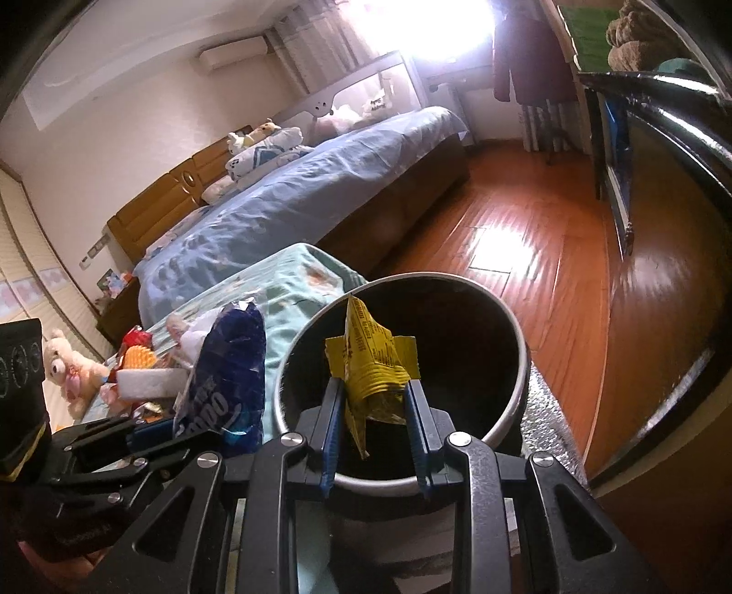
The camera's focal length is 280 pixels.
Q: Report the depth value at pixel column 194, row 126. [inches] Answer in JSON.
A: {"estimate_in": 76.3}
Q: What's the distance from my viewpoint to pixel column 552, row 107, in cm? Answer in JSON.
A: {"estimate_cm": 129.6}
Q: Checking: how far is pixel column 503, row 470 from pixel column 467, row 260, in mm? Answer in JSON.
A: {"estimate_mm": 1056}
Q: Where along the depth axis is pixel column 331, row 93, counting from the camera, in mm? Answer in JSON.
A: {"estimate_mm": 1668}
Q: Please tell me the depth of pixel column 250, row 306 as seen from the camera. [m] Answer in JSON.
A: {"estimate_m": 0.150}
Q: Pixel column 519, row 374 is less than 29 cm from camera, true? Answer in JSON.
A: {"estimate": true}
